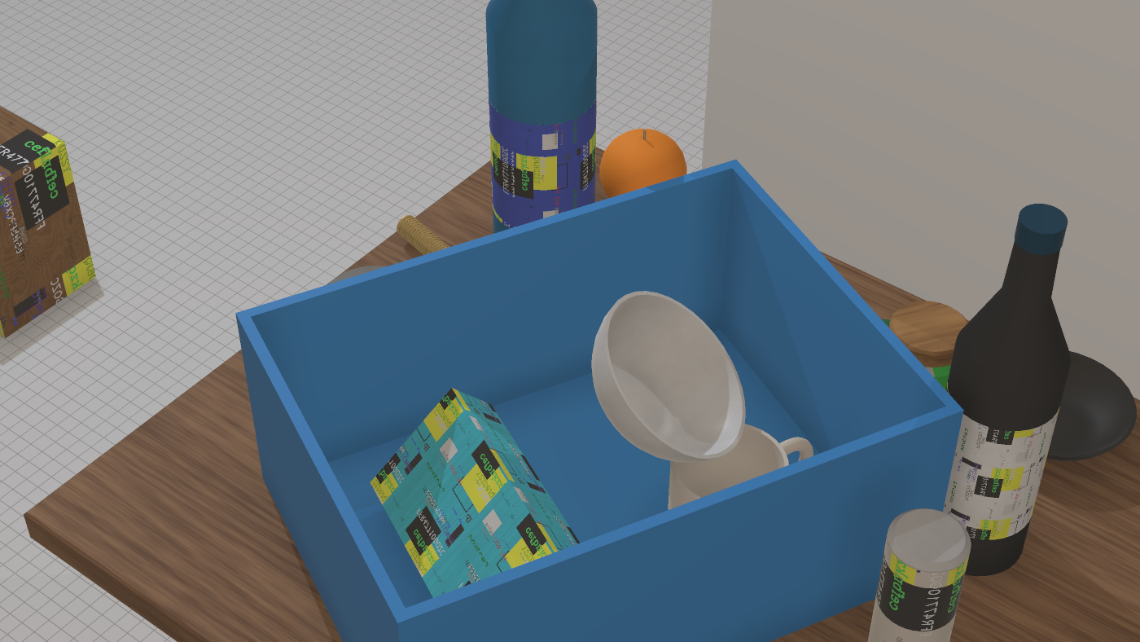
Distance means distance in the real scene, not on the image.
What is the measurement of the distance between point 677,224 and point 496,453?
9.88 inches

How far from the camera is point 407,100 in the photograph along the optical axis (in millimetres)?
3243

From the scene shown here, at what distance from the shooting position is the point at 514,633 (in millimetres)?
1126

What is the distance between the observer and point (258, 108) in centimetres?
322.5

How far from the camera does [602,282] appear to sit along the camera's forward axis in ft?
4.598

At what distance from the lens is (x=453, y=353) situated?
4.514 feet

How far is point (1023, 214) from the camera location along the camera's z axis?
113.9 centimetres

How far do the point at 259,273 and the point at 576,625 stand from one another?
6.027 ft

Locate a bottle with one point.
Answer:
(1009, 397)

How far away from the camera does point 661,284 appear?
1433 millimetres

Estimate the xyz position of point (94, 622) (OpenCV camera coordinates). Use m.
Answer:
(-0.622, 0.394, 2.386)

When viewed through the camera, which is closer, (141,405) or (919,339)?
(919,339)

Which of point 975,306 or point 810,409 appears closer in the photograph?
point 810,409

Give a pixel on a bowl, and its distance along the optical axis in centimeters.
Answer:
(667, 380), 131.7 centimeters

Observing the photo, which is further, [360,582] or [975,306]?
[975,306]

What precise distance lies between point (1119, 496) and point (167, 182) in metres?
2.055

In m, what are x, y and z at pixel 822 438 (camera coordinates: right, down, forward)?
(0.192, 0.089, 1.385)

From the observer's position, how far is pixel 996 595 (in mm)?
1298

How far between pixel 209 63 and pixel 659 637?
7.685ft
